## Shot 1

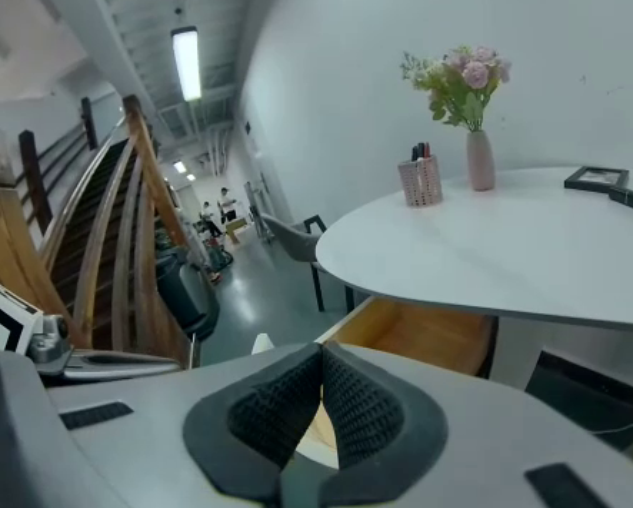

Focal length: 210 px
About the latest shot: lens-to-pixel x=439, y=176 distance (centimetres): 41.3
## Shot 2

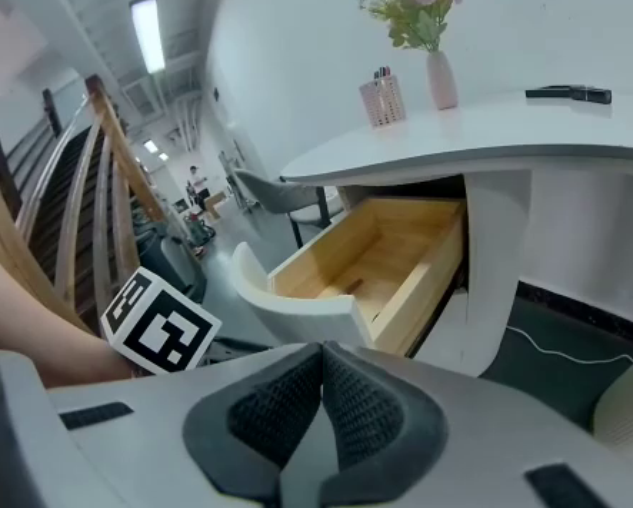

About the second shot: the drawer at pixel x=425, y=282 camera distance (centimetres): 24.6
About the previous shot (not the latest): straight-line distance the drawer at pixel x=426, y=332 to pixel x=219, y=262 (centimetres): 341.1
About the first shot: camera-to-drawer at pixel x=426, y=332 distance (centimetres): 41.8
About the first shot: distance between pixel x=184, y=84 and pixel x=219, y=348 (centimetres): 256.8
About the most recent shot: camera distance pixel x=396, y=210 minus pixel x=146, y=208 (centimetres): -147.1
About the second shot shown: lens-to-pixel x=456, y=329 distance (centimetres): 40.2
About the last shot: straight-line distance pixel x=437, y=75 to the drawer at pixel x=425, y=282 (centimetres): 44.9
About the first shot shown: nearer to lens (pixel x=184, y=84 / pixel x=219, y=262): pixel x=184, y=84
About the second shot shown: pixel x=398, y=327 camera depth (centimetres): 22.9
